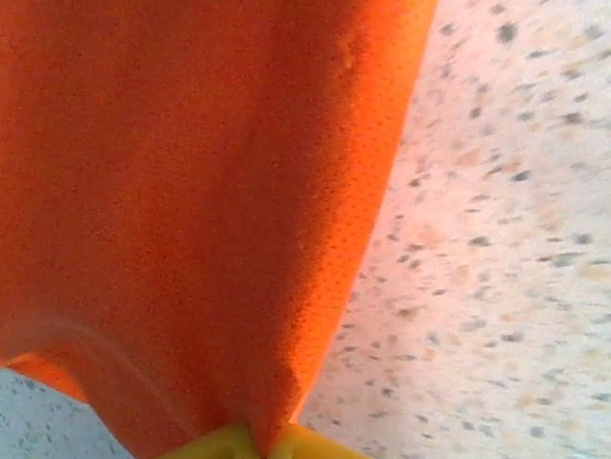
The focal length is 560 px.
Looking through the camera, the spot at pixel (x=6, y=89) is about 6.3 in away.
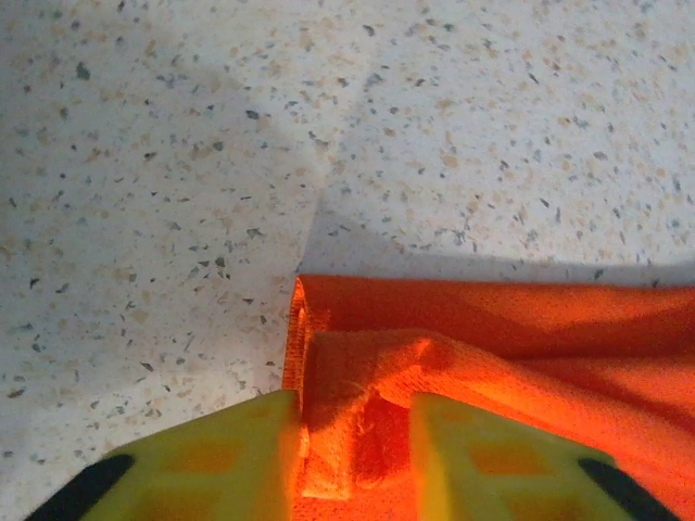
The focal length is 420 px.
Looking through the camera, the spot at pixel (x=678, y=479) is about 4.7 in away.
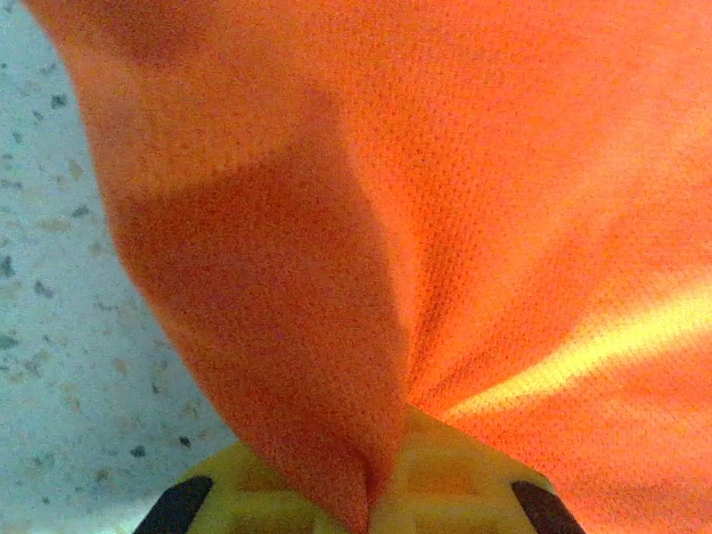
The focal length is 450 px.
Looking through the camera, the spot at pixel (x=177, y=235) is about 3.2 in away.
